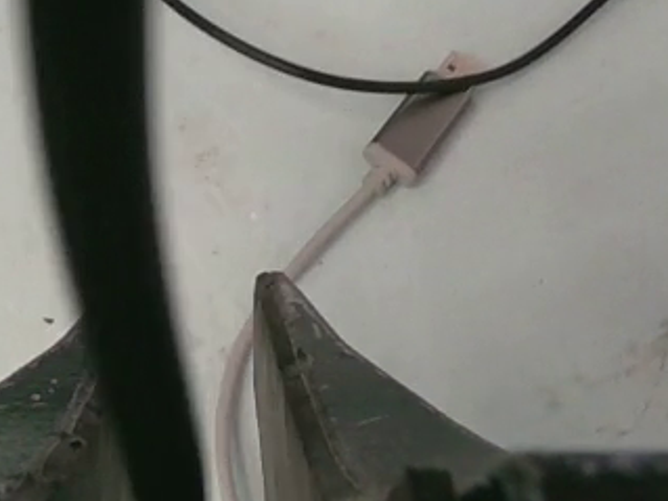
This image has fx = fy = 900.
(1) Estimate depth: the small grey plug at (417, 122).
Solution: 28.0 cm
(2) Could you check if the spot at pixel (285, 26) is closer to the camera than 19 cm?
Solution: No
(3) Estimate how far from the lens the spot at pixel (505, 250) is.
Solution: 27.3 cm
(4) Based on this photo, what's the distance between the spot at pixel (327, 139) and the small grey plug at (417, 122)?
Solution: 2.8 cm
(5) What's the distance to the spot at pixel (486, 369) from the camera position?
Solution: 25.9 cm
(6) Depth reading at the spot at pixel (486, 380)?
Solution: 25.8 cm
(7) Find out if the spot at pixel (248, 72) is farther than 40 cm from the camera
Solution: No
